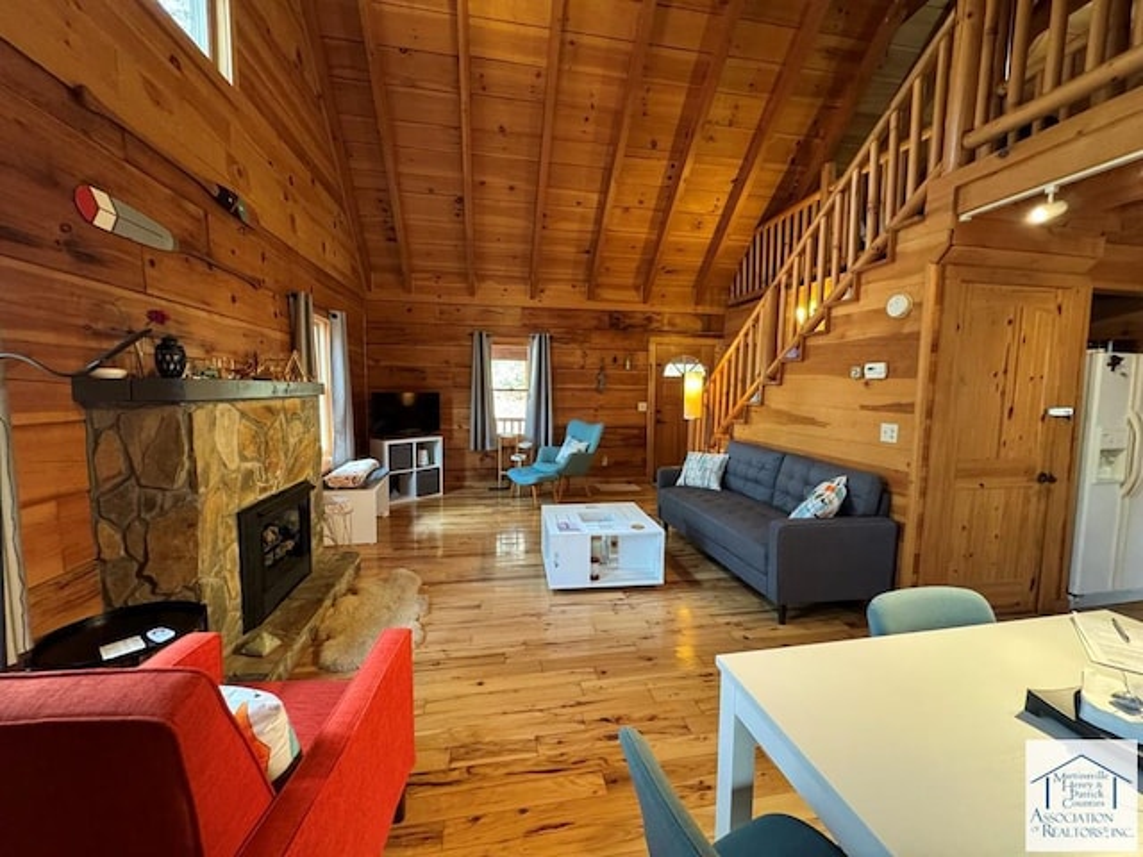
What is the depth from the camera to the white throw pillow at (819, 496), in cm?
303.3
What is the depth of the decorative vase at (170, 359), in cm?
197.0
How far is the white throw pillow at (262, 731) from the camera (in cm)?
97.8
